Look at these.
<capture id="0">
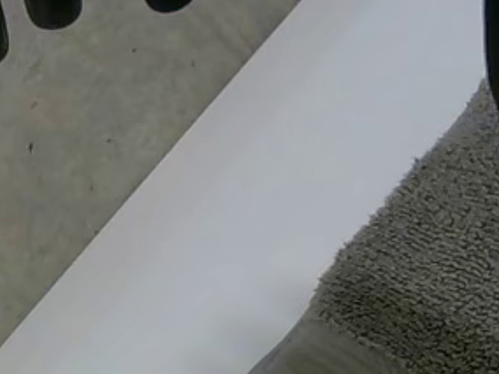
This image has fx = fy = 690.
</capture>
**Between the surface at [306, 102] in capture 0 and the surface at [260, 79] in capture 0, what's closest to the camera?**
The surface at [306, 102] in capture 0.

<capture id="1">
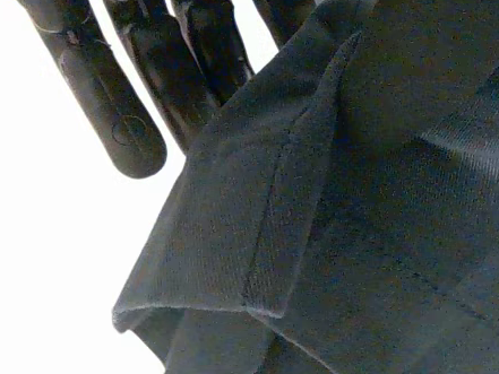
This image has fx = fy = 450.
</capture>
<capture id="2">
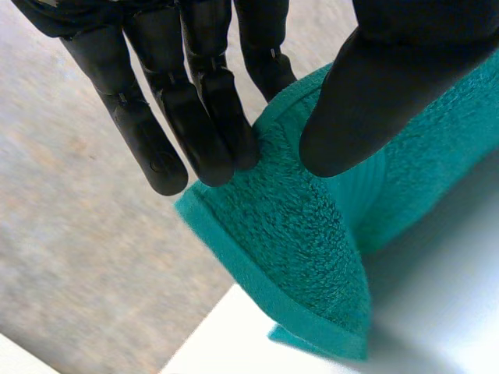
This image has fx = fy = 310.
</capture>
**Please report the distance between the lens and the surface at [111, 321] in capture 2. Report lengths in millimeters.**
578mm.

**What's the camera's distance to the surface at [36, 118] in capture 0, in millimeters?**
618mm.

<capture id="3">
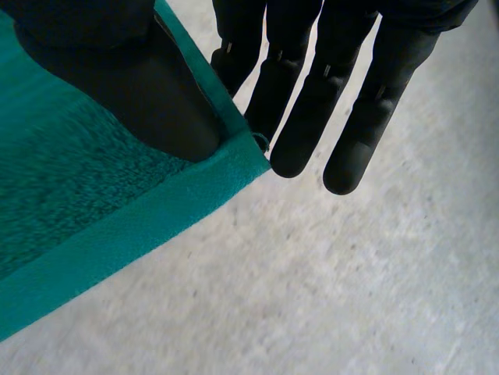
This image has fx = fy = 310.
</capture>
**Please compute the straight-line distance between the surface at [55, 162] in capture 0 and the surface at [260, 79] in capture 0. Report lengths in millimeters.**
200mm.

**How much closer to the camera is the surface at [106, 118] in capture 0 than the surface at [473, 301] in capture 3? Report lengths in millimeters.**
245mm.

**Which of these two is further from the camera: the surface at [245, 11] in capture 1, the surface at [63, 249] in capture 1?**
The surface at [245, 11] in capture 1.

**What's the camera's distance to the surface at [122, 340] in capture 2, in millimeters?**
584mm.

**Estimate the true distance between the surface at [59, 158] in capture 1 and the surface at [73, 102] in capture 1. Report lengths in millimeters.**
76mm.

